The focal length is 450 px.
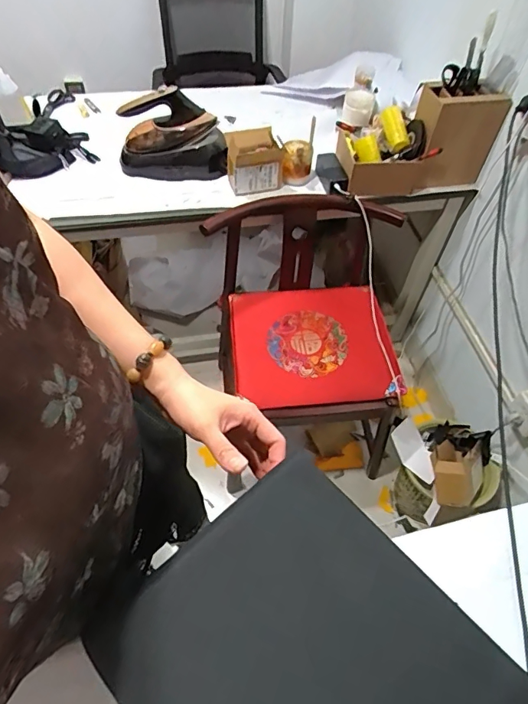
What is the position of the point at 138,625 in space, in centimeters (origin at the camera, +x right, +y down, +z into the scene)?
(-8.7, 19.1, 31.3)

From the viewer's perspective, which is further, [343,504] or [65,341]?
[343,504]

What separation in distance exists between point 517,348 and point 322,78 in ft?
3.596

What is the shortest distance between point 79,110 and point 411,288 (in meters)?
1.266

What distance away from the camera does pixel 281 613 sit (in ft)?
1.080

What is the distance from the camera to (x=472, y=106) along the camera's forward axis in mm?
1017

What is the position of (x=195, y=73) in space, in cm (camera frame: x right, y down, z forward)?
(-30.5, -123.9, 199.8)

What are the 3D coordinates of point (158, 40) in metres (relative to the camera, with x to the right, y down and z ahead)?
(-0.474, -1.390, 2.004)

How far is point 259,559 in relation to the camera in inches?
13.61

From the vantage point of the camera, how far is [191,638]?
12.43 inches

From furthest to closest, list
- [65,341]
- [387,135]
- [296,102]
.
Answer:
[296,102], [387,135], [65,341]

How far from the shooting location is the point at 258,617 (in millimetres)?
328

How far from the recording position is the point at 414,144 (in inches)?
43.28

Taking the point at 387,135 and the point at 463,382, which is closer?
the point at 387,135

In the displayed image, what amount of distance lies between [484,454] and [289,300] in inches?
28.10

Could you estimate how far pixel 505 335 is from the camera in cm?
127.3

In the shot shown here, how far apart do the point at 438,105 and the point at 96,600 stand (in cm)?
119.4

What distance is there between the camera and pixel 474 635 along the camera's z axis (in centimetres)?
30.9

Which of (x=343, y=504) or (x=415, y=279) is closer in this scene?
(x=343, y=504)

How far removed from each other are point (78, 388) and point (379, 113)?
1197 mm

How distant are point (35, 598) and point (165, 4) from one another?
238.7 cm

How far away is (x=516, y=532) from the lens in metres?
0.704

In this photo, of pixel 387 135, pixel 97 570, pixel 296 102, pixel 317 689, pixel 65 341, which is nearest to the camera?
pixel 65 341
